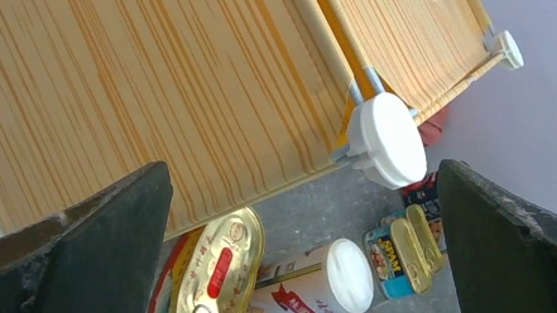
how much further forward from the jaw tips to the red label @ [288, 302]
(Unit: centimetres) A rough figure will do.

6 centimetres

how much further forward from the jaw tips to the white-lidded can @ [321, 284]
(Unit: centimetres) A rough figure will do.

7 centimetres

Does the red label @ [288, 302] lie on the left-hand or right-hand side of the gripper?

Left

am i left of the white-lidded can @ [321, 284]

Yes

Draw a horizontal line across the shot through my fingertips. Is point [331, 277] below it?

Yes

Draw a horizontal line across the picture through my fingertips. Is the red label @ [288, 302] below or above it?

Below

